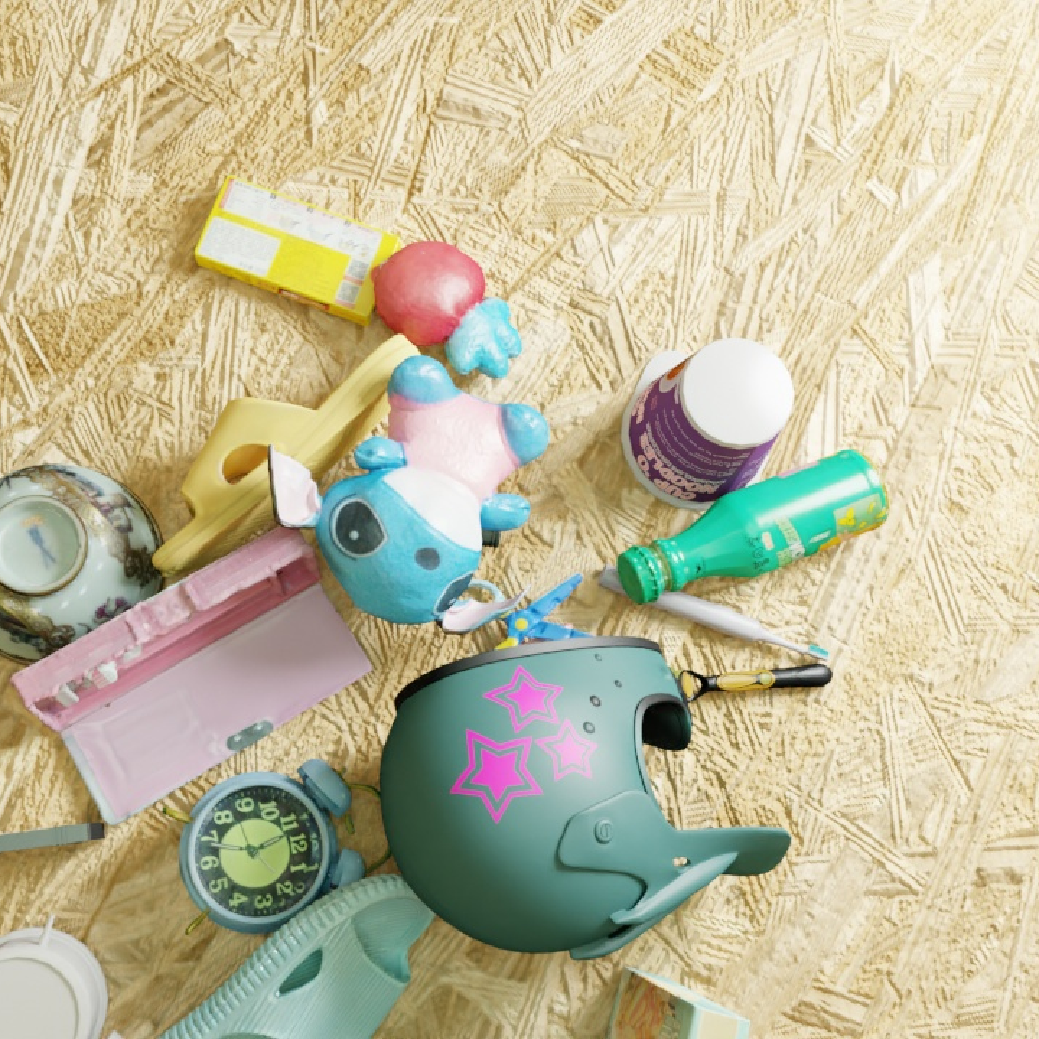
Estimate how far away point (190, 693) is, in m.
0.91
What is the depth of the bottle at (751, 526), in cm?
101.7
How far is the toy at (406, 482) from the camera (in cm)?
96.2
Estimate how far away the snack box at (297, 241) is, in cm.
107.3
